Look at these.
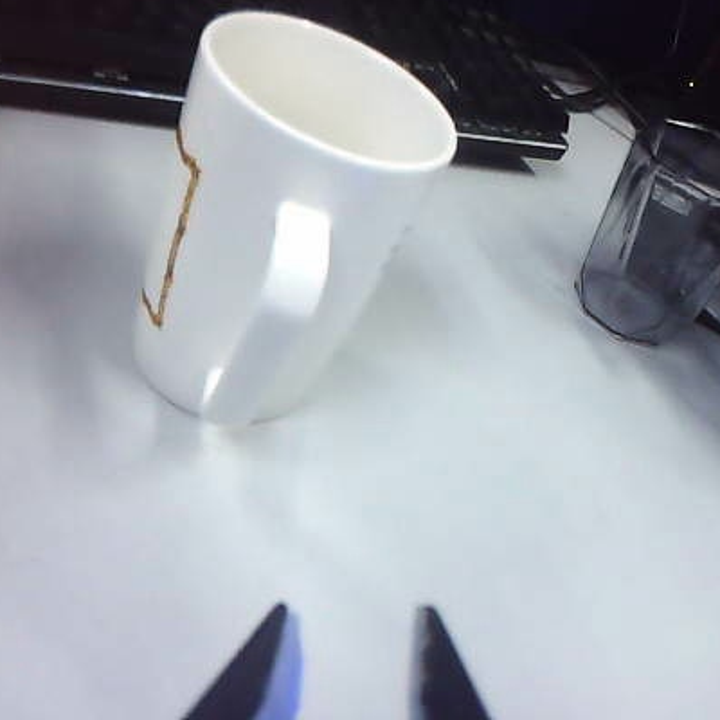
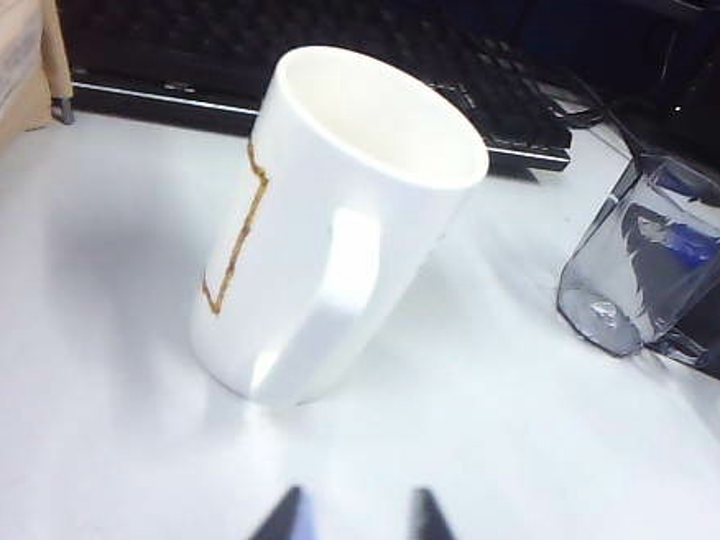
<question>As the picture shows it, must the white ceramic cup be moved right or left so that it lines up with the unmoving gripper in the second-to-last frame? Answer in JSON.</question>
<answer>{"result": "right"}</answer>
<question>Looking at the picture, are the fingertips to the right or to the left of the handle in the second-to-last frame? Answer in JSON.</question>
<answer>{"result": "right"}</answer>
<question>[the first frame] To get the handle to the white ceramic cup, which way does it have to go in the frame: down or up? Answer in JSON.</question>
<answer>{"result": "up"}</answer>
